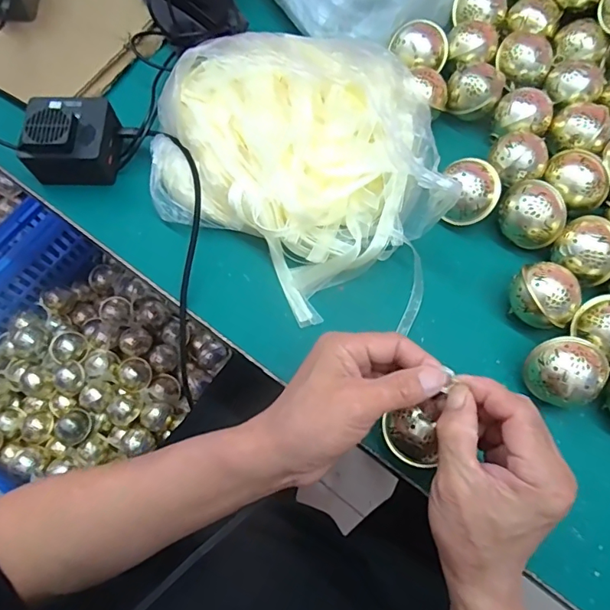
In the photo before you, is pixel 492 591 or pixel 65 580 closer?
pixel 492 591

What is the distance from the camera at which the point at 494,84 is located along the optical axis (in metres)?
0.49

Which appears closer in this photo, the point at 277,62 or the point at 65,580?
the point at 65,580

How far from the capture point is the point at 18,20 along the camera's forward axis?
555 mm

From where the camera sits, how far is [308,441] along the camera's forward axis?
293mm

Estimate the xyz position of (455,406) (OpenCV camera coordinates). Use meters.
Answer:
(0.097, 0.065, 0.306)

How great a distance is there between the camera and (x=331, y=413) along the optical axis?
0.965 ft

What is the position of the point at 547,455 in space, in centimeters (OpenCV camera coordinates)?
(14.1, 8.8, 27.7)

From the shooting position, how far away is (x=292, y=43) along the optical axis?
18.79 inches

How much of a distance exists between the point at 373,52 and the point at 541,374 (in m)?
0.33

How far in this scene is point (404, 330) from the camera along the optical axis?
437mm

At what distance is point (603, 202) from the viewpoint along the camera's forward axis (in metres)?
0.46

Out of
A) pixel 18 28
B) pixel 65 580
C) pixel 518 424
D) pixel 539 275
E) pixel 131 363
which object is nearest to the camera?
pixel 518 424

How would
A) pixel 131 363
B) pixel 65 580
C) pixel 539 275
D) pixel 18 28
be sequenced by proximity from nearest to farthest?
pixel 65 580 < pixel 539 275 < pixel 18 28 < pixel 131 363

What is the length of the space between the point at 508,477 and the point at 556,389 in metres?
0.13

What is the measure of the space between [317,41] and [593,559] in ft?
1.72

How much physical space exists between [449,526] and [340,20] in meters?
0.50

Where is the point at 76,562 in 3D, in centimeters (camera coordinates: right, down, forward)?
(-15.6, 17.6, 32.9)

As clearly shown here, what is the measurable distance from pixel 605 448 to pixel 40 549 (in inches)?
17.47

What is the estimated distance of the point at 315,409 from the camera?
29.8cm

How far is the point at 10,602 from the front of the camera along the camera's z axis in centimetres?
30.7

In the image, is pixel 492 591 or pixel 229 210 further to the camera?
pixel 229 210

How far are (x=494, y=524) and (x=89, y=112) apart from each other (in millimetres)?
502
